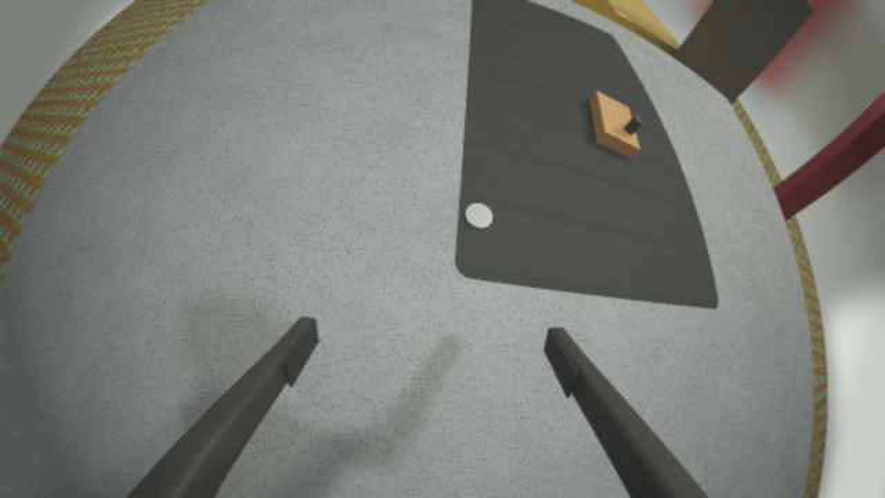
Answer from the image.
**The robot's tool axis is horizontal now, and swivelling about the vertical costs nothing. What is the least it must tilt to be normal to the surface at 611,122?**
roughly 90°

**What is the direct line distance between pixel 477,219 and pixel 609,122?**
roughly 20 cm

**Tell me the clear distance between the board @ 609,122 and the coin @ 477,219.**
roughly 17 cm

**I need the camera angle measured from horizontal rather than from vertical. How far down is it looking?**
roughly 63°

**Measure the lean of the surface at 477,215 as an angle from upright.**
roughly 90°

